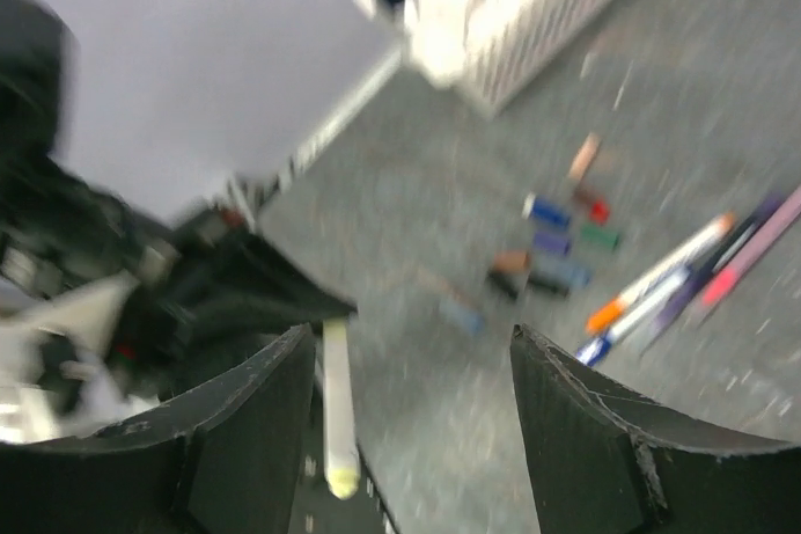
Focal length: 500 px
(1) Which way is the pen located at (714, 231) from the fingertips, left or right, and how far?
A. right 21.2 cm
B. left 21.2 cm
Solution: A
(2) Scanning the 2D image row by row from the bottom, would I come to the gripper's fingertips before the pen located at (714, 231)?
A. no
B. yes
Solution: B
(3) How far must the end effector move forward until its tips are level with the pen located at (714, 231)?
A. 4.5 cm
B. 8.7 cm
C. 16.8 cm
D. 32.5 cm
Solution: C
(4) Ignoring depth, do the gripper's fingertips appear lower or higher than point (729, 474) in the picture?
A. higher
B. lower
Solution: A
